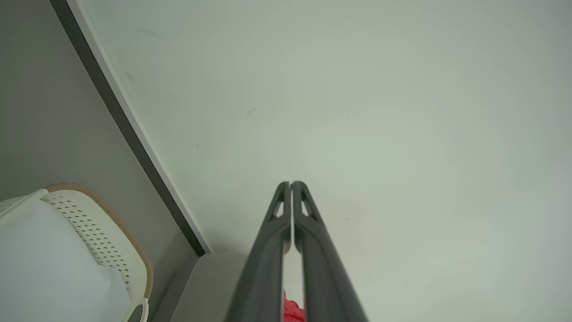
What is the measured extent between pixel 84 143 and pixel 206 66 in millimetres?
332

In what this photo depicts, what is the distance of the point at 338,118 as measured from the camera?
0.55 m

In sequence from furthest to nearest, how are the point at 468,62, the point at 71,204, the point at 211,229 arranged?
the point at 211,229, the point at 468,62, the point at 71,204

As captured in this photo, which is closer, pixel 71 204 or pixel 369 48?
pixel 71 204

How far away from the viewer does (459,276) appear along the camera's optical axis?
0.87 metres

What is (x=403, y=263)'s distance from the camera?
0.85 m

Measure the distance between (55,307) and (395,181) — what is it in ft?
2.62

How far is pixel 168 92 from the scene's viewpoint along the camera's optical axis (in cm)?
52.9

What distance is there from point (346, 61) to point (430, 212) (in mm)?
547

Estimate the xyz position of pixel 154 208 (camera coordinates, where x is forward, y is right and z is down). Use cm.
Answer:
(68.2, -41.3, 11.6)

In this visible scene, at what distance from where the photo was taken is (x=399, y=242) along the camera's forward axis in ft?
2.56

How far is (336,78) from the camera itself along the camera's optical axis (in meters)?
0.49

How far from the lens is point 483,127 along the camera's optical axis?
1.735 feet

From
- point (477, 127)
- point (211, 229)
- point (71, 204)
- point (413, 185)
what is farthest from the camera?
point (211, 229)

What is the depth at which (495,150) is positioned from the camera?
55.8 centimetres

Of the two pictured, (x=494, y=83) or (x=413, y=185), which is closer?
(x=494, y=83)

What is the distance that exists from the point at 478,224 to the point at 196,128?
940 mm

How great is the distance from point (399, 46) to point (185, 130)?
0.55 metres

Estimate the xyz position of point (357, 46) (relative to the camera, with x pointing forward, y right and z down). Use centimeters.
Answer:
(45.7, 15.4, -26.7)

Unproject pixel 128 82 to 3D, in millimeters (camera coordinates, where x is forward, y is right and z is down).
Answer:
(519, -384, -217)

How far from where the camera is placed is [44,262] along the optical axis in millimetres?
335

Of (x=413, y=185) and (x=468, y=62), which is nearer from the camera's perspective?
(x=468, y=62)

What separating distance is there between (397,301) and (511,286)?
0.48 m
